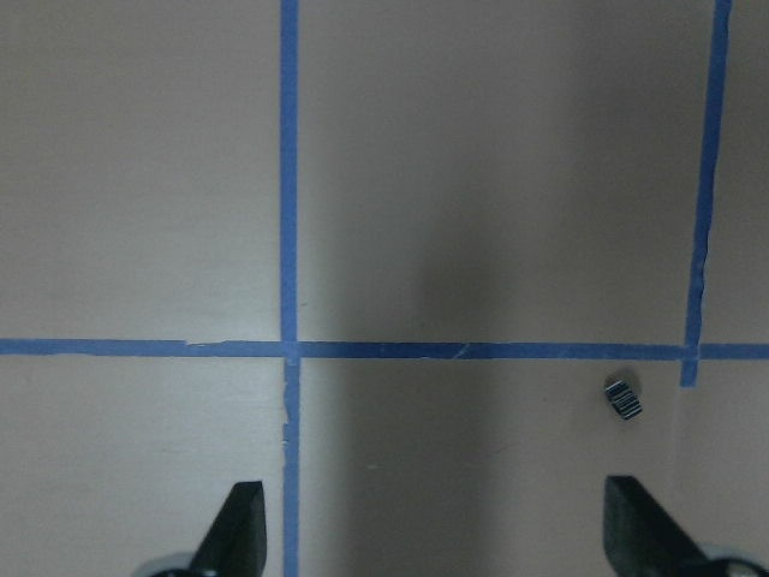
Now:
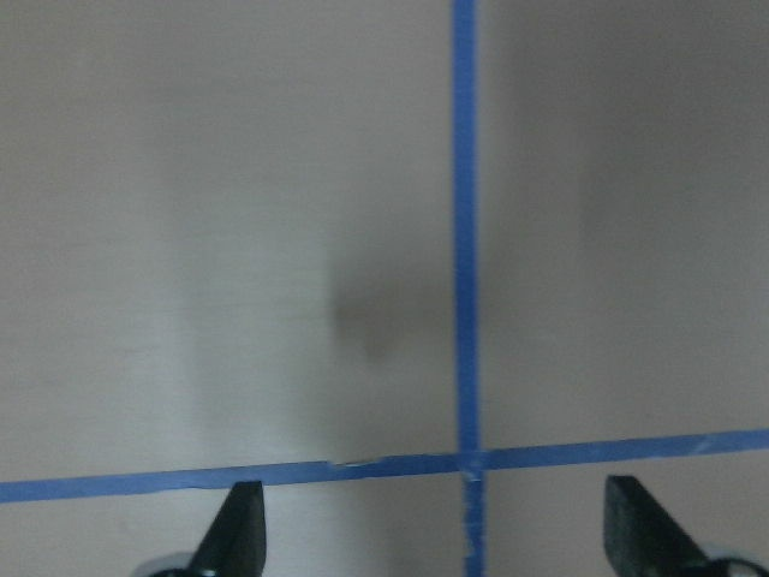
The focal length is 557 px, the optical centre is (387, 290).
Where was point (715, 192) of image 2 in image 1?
[396, 160]
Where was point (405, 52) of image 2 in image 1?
[173, 30]
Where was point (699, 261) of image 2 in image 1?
[383, 211]
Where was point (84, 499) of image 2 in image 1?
out of view
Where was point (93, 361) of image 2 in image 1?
out of view
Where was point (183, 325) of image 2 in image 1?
out of view
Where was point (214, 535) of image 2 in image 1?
on the gripper
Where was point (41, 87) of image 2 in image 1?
out of view
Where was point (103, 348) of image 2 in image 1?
out of view
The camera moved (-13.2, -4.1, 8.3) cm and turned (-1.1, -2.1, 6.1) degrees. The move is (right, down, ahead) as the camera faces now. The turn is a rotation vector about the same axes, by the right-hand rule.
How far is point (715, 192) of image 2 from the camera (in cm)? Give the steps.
In image 1: (396, 160)
Lens distortion: small
Corrected for the turn = (396, 160) rotated by (1.1, 2.1, -6.1) degrees = (402, 147)
Shift in x = 402 - 715 = -313 px
Pixels from centre = 402 - 387 = 15 px
Depth = (focal length * move right - pixels from centre * move ahead) / shift = (557 * (-13.2) - 15 * 8.3) / (-313) = (-7352.4 - 124.5) / (-313) = -7476.9 / (-313) = 23.9 cm
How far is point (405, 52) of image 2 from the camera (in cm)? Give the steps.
In image 1: (173, 30)
Lens distortion: small
Corrected for the turn = (173, 30) rotated by (1.1, 2.1, -6.1) degrees = (168, 44)
Shift in x = 168 - 405 = -237 px
Pixels from centre = 168 - 387 = -219 px
Depth = (focal length * move right - pixels from centre * move ahead) / shift = (557 * (-13.2) - (-219) * 8.3) / (-237) = (-7352.4 - (-1817.7)) / (-237) = -5534.7 / (-237) = 23.4 cm
